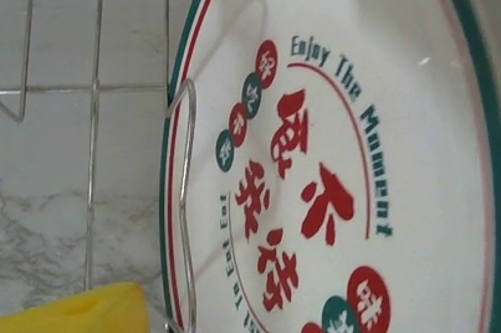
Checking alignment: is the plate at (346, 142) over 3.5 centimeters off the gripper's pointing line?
no

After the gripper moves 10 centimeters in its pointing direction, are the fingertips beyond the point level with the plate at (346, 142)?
yes

